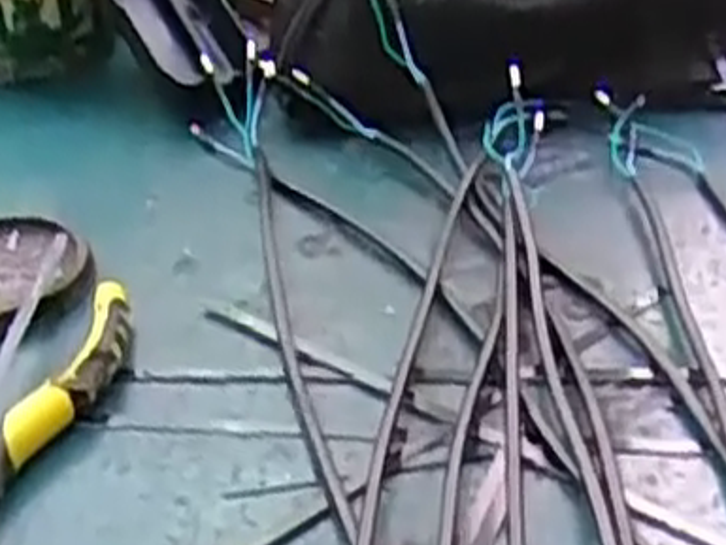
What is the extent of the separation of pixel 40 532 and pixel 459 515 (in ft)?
0.395

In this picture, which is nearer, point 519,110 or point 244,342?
point 244,342

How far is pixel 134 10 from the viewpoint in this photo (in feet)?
1.963

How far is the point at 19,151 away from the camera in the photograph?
554 millimetres

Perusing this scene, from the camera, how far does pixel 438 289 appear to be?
17.93 inches

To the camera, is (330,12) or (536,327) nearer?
(536,327)

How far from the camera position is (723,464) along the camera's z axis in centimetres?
38.6

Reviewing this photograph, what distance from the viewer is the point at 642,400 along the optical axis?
1.344 ft

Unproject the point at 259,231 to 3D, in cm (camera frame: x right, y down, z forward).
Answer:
(-3.9, -1.6, 49.1)

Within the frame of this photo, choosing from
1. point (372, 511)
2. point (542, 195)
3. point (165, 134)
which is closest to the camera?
point (372, 511)

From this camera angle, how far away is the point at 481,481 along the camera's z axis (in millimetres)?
385

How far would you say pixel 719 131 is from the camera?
0.529 m

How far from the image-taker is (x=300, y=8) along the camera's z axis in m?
0.558

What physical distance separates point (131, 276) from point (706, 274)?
20.6 cm

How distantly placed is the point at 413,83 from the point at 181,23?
0.440 ft

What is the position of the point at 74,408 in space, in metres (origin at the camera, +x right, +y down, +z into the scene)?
(-0.091, 0.043, 0.412)

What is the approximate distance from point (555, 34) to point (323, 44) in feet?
0.323

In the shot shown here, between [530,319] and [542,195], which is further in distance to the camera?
[542,195]

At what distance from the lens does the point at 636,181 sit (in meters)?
0.498

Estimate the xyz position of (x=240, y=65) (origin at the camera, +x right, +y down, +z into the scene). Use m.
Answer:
(-0.053, -0.089, 0.561)

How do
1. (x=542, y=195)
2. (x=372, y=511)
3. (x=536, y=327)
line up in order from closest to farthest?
1. (x=372, y=511)
2. (x=536, y=327)
3. (x=542, y=195)

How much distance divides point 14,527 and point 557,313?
0.619 ft

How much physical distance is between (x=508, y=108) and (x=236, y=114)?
114 mm
